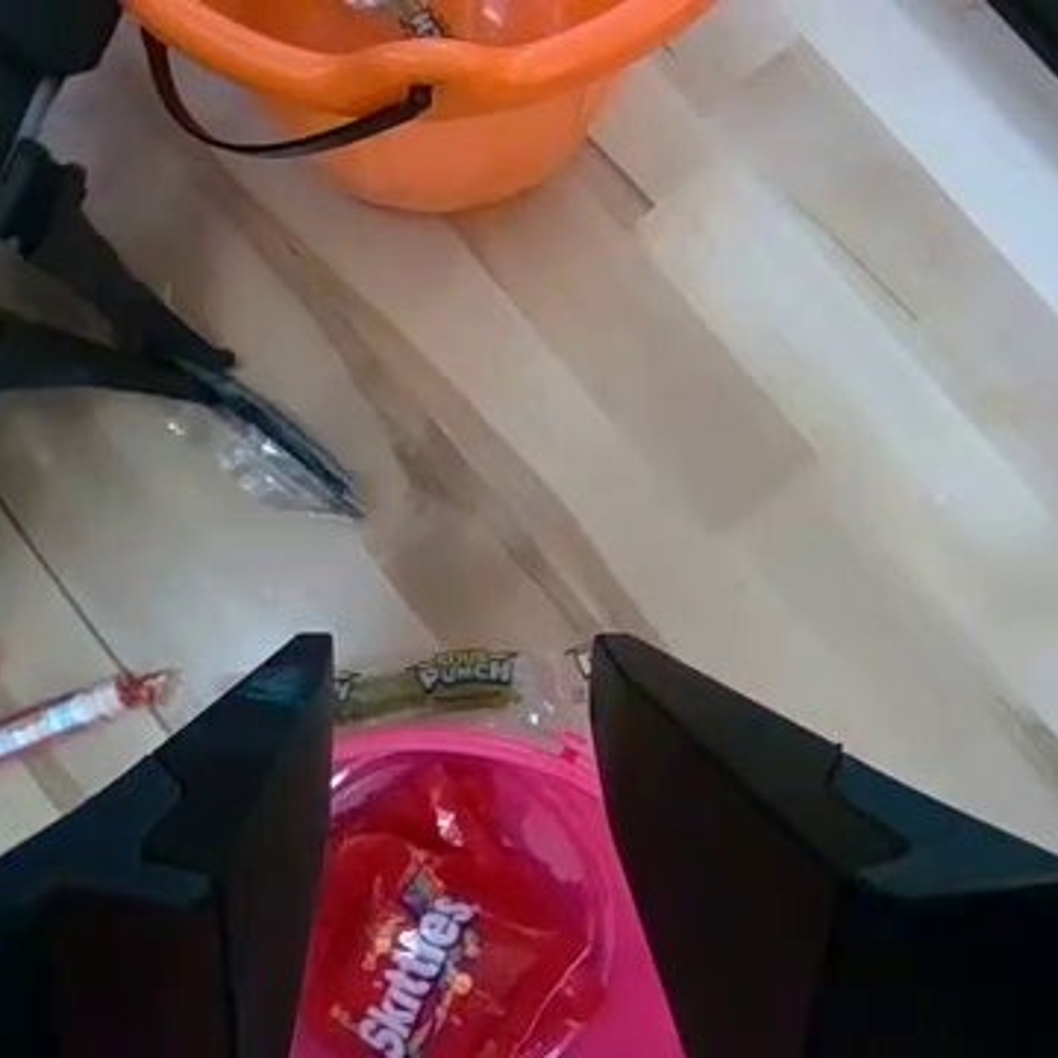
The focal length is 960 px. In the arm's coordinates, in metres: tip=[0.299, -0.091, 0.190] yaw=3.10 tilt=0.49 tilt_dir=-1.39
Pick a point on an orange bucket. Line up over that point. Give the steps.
Orange bucket: pixel (506, 107)
Going straight down, the gripper lands at: (500, 655)
Offset right in the image ~ 0.004 m
Offset up in the image ~ 0.108 m
Image right, in the arm's axes = (cos(yaw), sin(yaw)) = (cos(3.10), sin(3.10)) = (-0.999, 0.042)
Image up, in the arm's axes = (-sin(yaw), cos(yaw)) = (-0.042, -0.999)
Move = offset right * image right + offset up * image up = 0.004 * (-0.999, 0.042) + 0.108 * (-0.042, -0.999) = (-0.009, -0.108) m
New position = tip + move = (0.299, -0.091) + (-0.009, -0.108) = (0.290, -0.199) m
Distance to move = sqrt((-0.009)**2 + (-0.108)**2) = 0.108 m
Lined up to begin with (within 0.02 m)? 0.108 >= 0.02, so no
